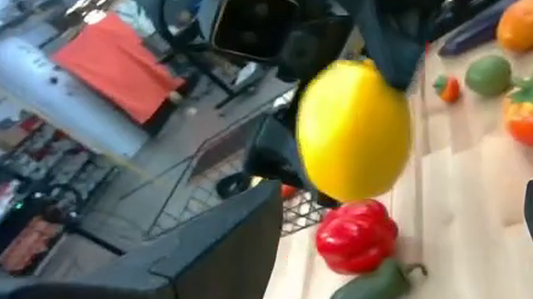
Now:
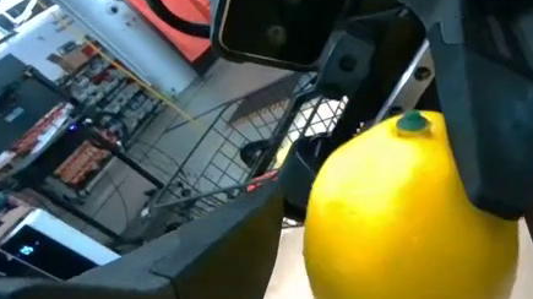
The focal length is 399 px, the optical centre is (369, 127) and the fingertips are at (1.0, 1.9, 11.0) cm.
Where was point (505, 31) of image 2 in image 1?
[396, 20]
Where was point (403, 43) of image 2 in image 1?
[334, 41]
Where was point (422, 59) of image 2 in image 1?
[349, 46]
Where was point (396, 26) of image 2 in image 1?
[330, 28]
